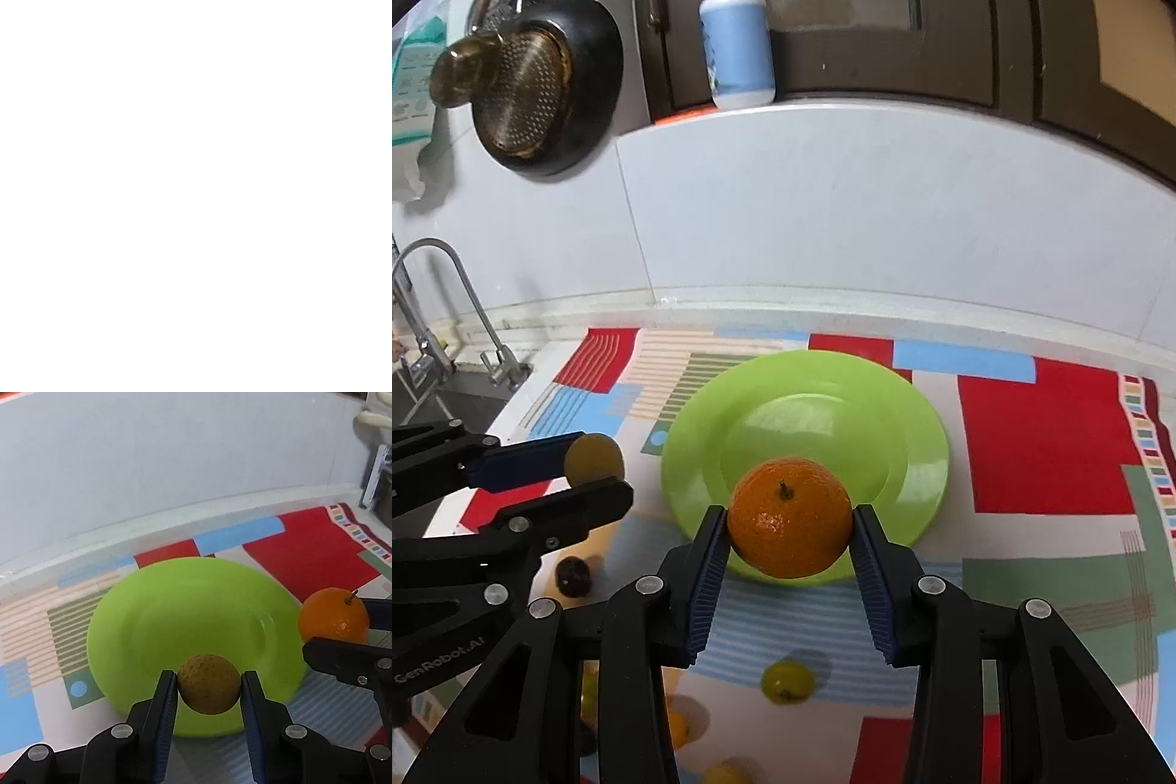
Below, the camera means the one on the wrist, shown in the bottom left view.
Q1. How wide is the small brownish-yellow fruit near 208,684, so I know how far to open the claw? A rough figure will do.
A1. 25 millimeters

